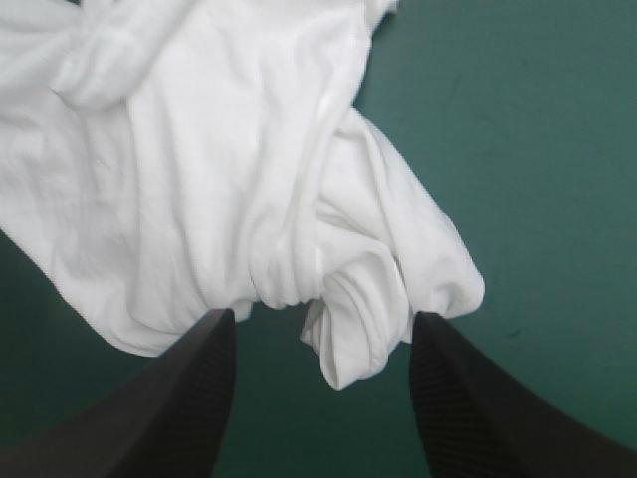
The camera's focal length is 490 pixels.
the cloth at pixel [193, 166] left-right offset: Left 7.2 cm.
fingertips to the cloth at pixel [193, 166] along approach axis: 16.9 cm.
